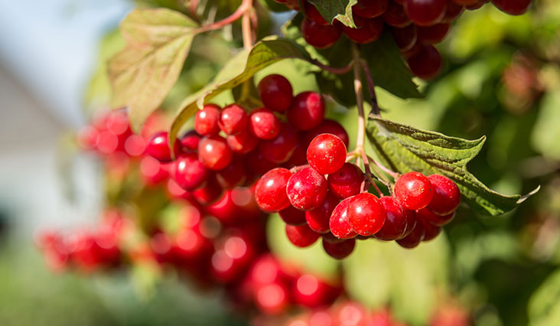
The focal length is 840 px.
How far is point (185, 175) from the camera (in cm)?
22.2
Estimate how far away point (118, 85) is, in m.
0.239
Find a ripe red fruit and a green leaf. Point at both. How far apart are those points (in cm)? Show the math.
Ripe red fruit: at (392, 220), depth ≈ 18.9 cm
Green leaf: at (437, 161), depth ≈ 19.9 cm
Difference across the image ≈ 1.8 cm
Depth difference = 19.9 - 18.9 = 1.0 cm
Total distance = sqrt(difference across the image^2 + depth difference^2) = sqrt(1.8^2 + 1.0^2) = 2.1 cm
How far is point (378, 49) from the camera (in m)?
0.217
